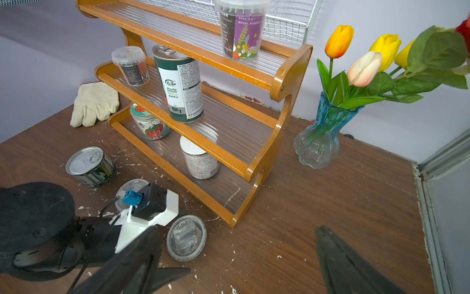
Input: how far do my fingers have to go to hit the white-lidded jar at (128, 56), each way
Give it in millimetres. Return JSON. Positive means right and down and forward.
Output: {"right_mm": -250, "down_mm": -85, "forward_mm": 352}
